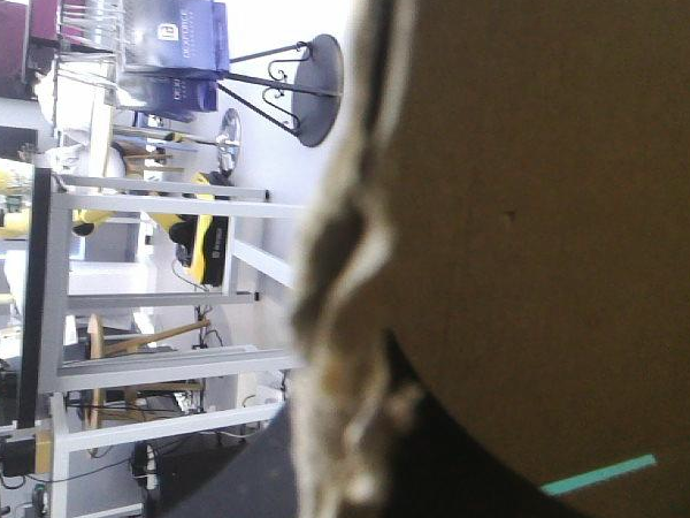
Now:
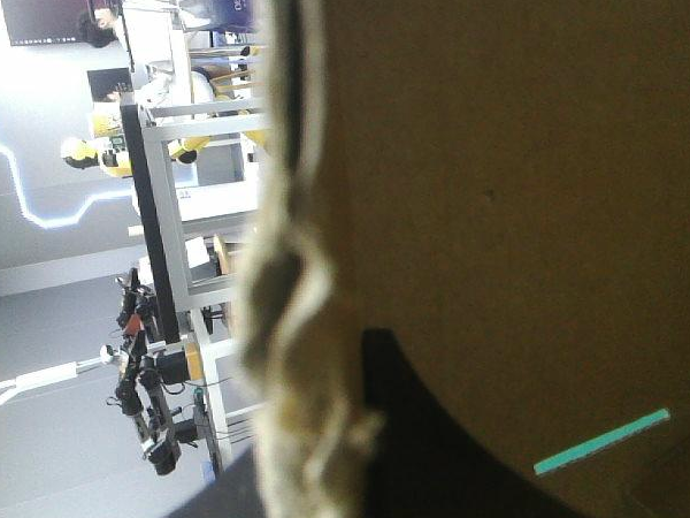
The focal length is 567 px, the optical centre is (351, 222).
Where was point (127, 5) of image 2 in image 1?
[63, 73]
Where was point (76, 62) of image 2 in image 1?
out of view
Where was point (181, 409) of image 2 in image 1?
[10, 509]
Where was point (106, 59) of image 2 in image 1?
[16, 117]
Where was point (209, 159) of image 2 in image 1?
[102, 235]
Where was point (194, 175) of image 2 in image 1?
[82, 249]
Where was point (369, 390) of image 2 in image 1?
on the gripper
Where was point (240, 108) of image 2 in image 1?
[152, 189]
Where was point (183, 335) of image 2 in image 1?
[38, 421]
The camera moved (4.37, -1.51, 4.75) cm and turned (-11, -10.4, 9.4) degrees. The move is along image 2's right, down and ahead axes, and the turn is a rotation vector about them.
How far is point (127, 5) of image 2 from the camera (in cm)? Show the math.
Match in image 1: (63, 73)
Lens distortion: small
Corrected for the turn = (63, 73) rotated by (11, 10.4, -9.4) degrees = (141, 8)
Parallax in x = 141 − 127 = 14 px
Pixels from centre = 141 − 351 = -210 px
Depth = (focal length × move right − pixels from centre × move ahead) ÷ parallax = (567 × 4.37 − (-210) × 4.75) ÷ 14 = (2477.79 − (-997.5)) ÷ 14 = 3475.29 ÷ 14 = 248.2 cm
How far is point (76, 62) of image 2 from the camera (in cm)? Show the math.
Match in image 1: out of view, so can't triangulate
Depth ≈ 539.1 cm
